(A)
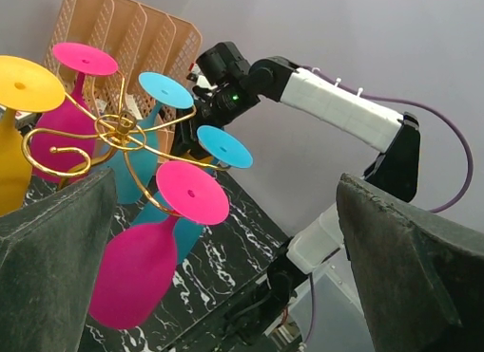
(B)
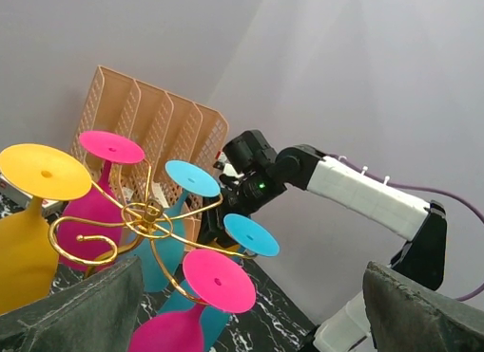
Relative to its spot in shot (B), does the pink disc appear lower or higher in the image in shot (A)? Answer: higher
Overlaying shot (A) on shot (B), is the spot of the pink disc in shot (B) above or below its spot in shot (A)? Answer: below
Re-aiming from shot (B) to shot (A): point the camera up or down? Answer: down
